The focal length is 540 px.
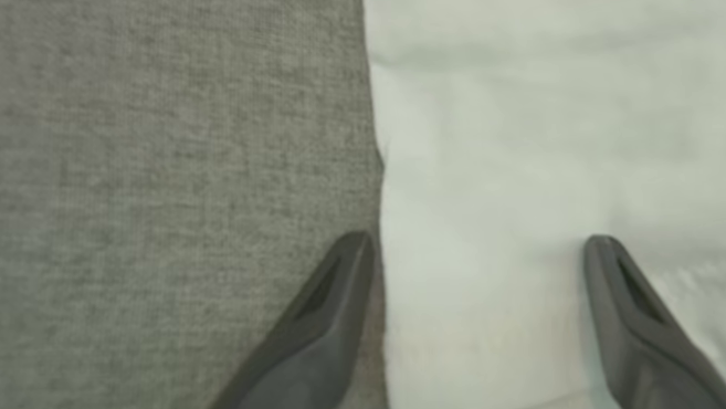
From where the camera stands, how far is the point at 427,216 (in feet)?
0.311

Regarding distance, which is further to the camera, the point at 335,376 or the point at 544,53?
the point at 544,53

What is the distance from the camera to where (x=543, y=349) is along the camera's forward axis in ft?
0.293

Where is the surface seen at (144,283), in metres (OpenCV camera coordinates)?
(-0.033, 0.012, 0.088)

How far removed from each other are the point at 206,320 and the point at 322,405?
2.3 centimetres

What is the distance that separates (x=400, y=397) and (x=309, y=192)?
0.037 meters

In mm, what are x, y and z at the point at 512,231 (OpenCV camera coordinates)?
(27, 5, 95)

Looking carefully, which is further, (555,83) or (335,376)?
(555,83)

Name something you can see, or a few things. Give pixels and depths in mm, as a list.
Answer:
- white panel [640, 95]: 103 mm

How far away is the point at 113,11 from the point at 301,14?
3.1cm

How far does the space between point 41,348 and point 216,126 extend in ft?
0.137

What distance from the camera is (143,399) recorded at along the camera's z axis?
8.5 centimetres

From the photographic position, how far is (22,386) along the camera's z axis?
0.084m

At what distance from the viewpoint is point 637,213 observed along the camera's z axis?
9.7cm

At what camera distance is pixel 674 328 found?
0.242ft

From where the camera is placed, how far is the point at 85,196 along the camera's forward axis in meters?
0.091

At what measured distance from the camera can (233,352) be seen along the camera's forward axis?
0.087 m
